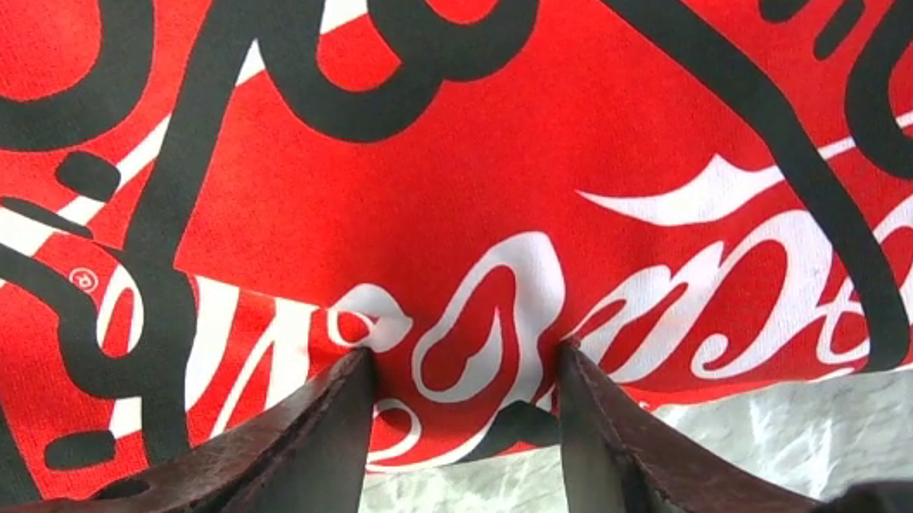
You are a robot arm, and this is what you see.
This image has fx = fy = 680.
Relative to my fingers, the cloth at <260, 123> is on my left.
The fingertips would draw level with the cloth at <260, 123> after a forward move of 1.6 cm.
